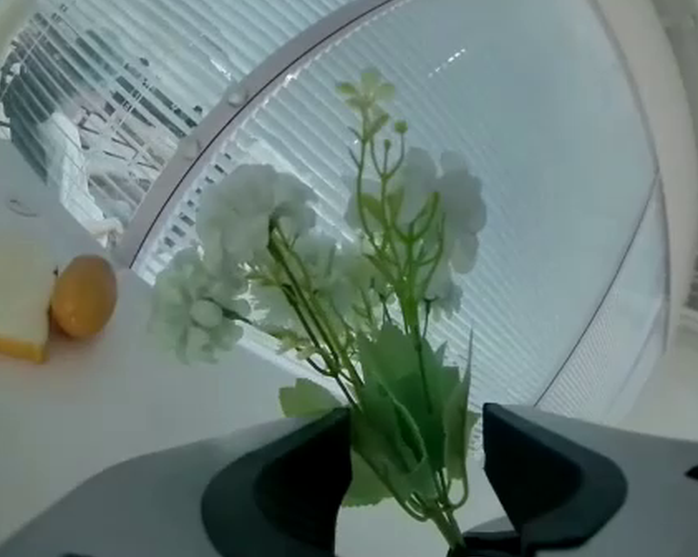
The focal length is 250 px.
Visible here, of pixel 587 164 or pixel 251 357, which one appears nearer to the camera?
pixel 251 357

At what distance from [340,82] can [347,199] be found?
0.658 ft

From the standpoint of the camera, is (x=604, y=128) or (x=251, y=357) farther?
(x=604, y=128)

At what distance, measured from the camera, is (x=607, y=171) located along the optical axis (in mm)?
517

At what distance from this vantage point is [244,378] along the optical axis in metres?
0.427

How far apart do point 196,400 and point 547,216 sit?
0.874 m

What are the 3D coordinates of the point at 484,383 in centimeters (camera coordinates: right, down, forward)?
(35.6, 29.0, 57.1)

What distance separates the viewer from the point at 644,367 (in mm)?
1046

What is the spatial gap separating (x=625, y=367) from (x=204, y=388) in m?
2.021

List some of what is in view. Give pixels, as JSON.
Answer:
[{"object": "leaves", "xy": [405, 406]}]

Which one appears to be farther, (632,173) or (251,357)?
(632,173)

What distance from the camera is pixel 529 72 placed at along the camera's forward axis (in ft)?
1.331

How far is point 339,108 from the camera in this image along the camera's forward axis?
379 millimetres

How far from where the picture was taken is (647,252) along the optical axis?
677mm

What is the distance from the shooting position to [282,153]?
380 mm

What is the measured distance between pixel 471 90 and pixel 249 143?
16.85 inches

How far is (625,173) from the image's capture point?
53.8cm

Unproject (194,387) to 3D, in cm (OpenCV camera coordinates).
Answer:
(-27.8, 18.1, 40.7)
